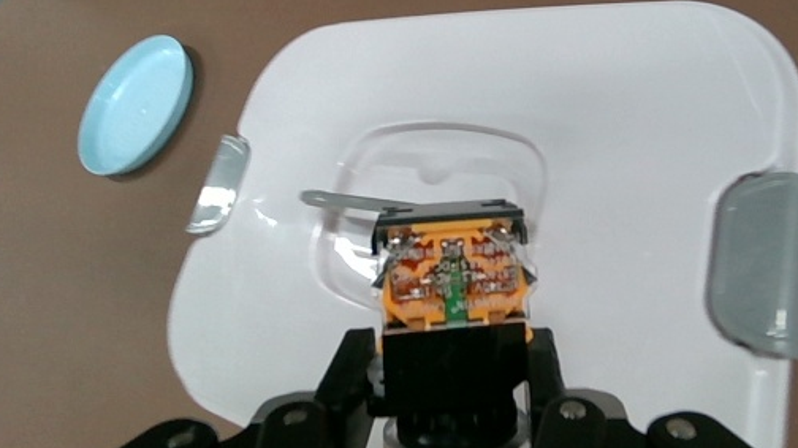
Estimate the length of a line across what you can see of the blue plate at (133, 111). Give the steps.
Real size: about 18.1 cm
Edges: (92, 173), (178, 44)
Apparent size = sqrt((178 - 92)^2 + (173 - 44)^2) = 155 px
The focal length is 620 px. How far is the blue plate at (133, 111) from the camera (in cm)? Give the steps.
Distance = focal length * real size / apparent size = 620 * 18.1 / 155 = 72.4 cm
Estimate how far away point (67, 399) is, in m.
0.60
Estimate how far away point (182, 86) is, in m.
0.69
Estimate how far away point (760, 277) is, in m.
0.22
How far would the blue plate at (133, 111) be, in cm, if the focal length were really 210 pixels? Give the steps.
Distance = focal length * real size / apparent size = 210 * 18.1 / 155 = 24.5 cm
